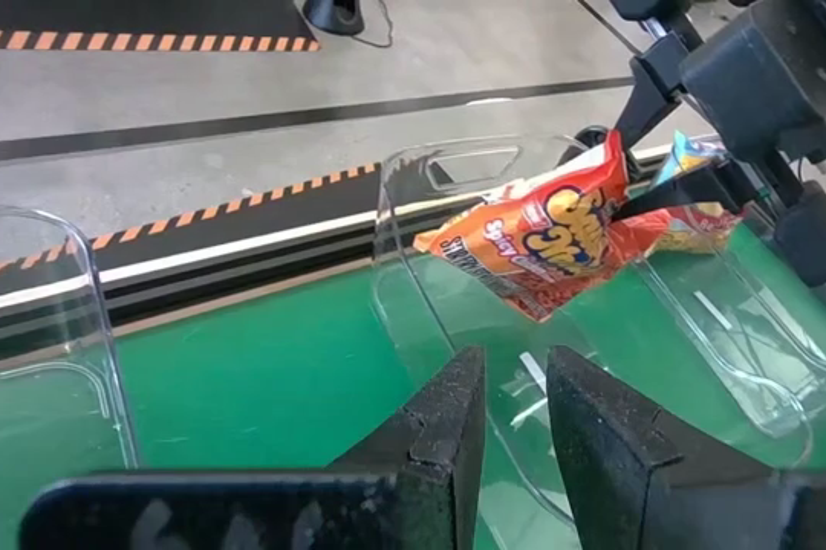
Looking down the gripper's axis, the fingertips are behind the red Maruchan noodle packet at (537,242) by 17.0 cm.
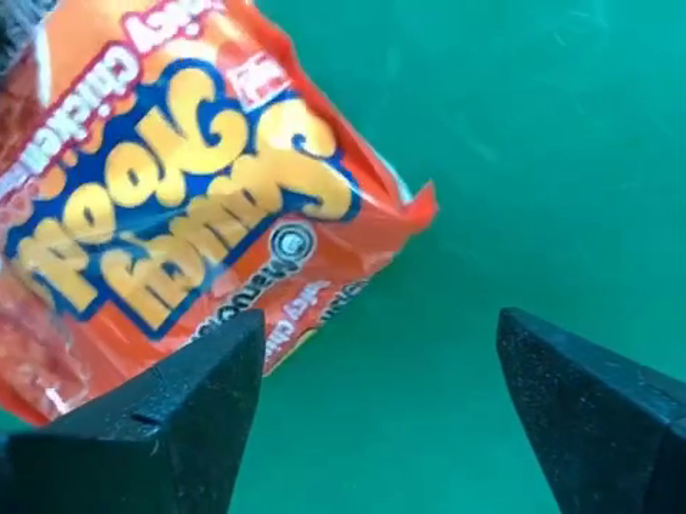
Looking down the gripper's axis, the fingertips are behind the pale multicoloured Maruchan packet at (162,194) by 1.1 cm.
